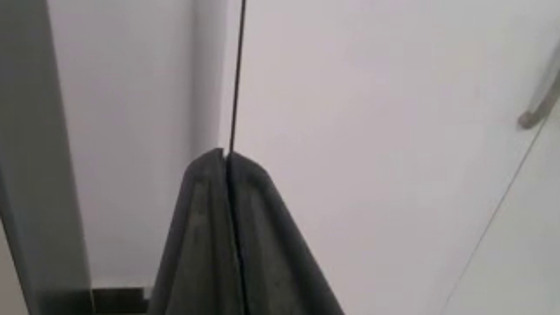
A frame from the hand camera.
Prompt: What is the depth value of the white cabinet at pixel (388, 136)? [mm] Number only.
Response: 422

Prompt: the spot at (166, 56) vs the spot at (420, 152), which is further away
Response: spot at (166, 56)

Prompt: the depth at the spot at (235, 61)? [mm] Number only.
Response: 356

